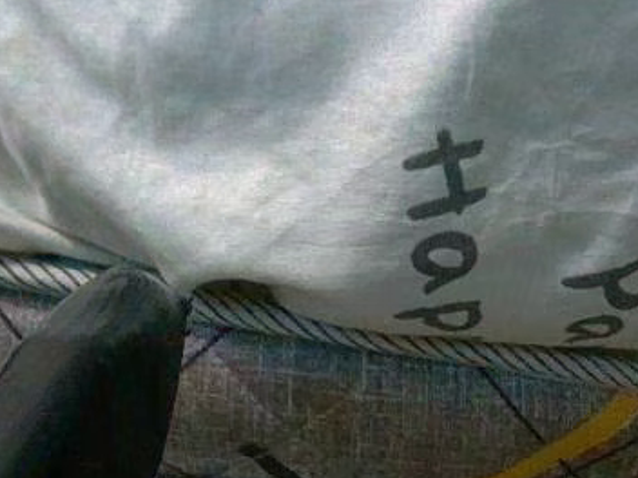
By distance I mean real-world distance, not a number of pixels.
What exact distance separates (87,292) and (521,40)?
100mm

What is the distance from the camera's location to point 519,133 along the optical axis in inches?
6.04

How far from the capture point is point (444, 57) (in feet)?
0.493

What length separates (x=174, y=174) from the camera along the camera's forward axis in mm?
176

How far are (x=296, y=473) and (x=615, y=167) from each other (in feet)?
0.467

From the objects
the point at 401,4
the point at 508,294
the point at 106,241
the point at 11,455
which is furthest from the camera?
the point at 106,241

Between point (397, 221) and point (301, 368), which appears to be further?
point (301, 368)

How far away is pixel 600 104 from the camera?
0.487 ft

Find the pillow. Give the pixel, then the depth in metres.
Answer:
(388, 51), 0.154 metres

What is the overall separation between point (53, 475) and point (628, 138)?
13.1cm

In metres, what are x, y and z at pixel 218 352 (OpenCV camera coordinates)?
(-0.030, 0.034, 0.219)

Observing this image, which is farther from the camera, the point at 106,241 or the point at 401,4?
the point at 106,241

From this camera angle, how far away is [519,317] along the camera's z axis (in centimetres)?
17.6

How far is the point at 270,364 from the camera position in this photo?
0.219m

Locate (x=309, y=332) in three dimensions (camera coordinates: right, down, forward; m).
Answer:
(-0.003, 0.027, 0.214)

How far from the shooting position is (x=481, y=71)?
0.489ft

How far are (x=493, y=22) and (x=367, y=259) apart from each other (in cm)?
5.8

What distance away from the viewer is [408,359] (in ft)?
0.719
